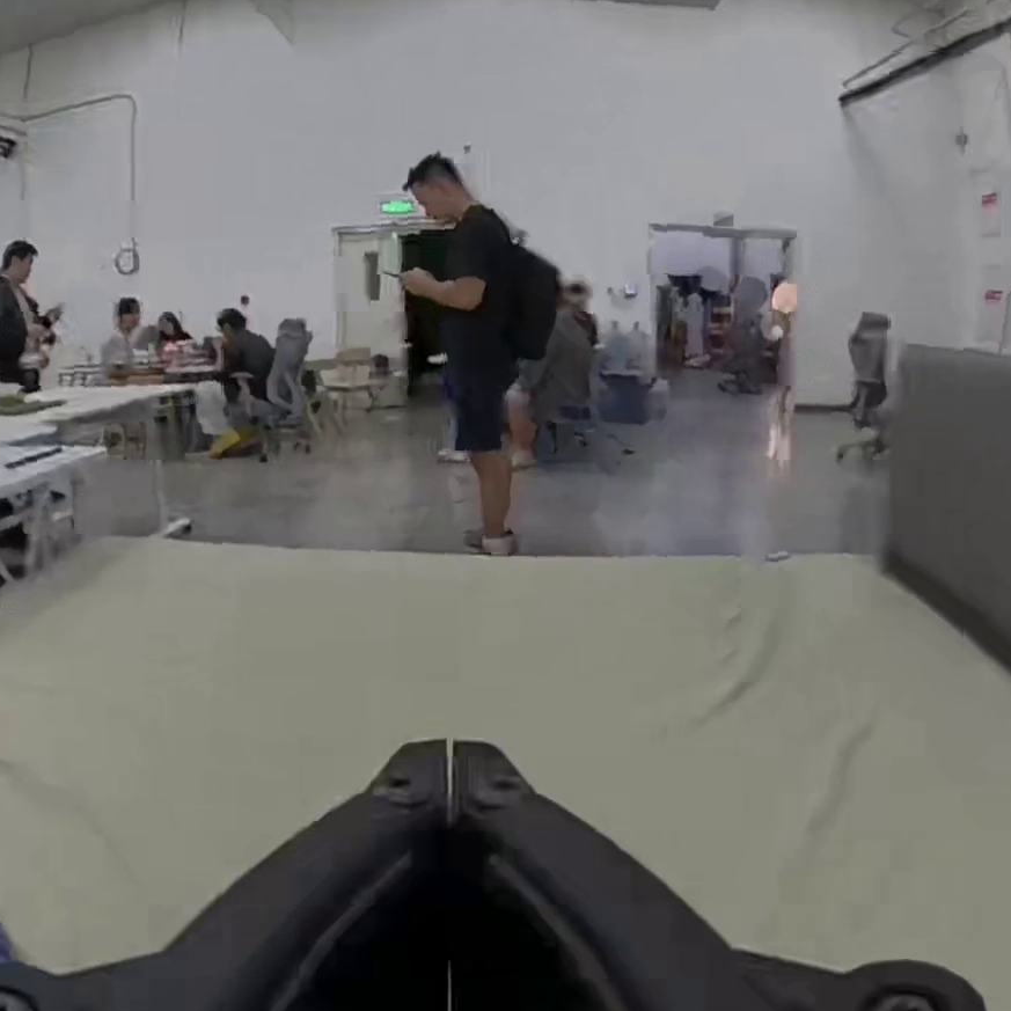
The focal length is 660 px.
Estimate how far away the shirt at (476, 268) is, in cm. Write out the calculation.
True size ~ 63.9 cm
Edge pixels: (475, 205), (478, 376)
Size in the image = sqrt((478 - 475)**2 + (376 - 205)**2) = 171 px
Depth = focal length * true size / size in the image = 660 * 63.9 / 171 = 246.6 cm
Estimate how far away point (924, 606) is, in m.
1.073
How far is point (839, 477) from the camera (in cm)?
409.8
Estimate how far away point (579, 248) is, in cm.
676.8
